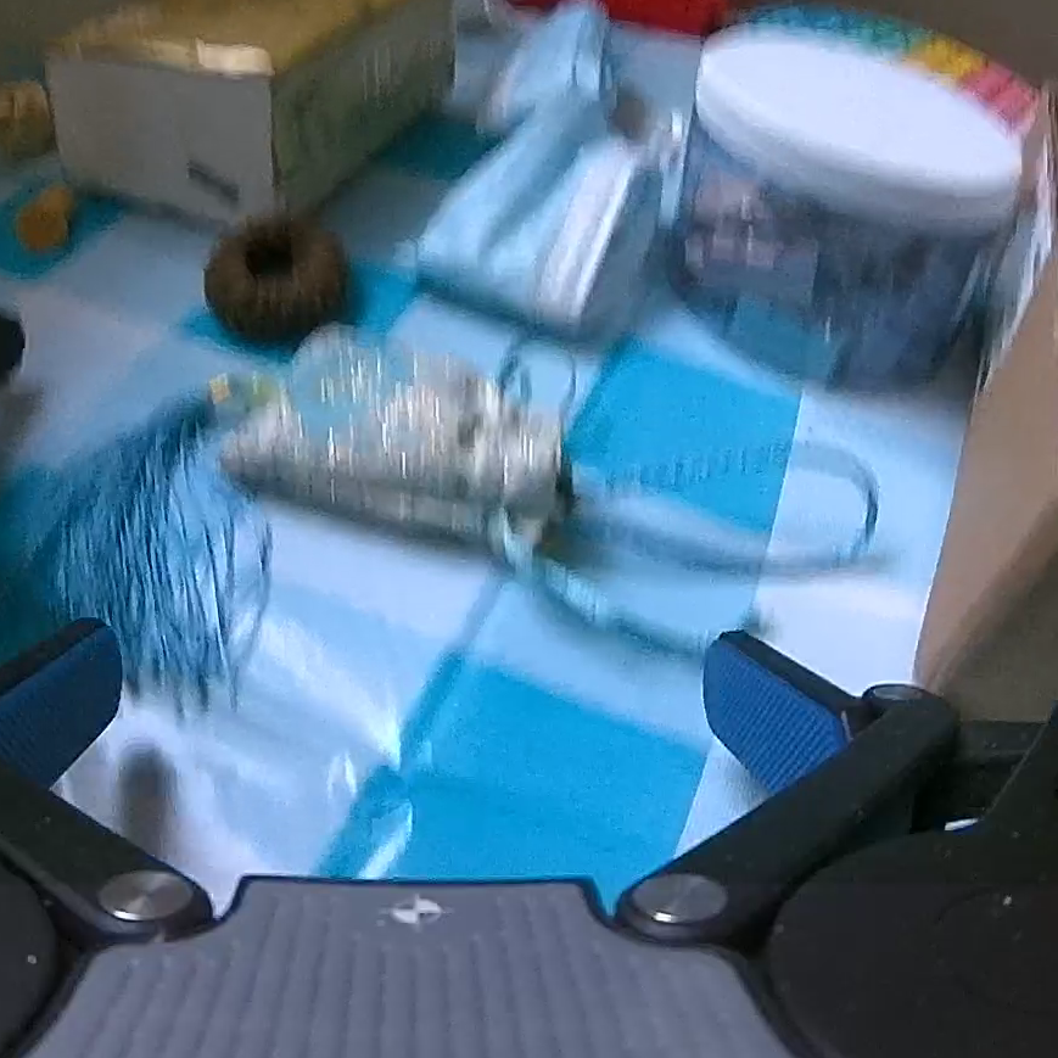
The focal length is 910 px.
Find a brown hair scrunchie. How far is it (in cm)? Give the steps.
Position in the image: (274, 278)
Edge pixels: (205, 280), (350, 280)
Size in pixels = 350 - 205 = 145 px
Physical size ~ 4.0 cm
Depth = focal length * physical size / size in pixels = 910 * 4.0 / 145 = 25.1 cm
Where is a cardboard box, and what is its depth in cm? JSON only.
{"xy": [234, 96], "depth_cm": 24.9}
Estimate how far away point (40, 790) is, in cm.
7.0
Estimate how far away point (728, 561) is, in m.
0.19
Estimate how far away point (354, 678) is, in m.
0.17
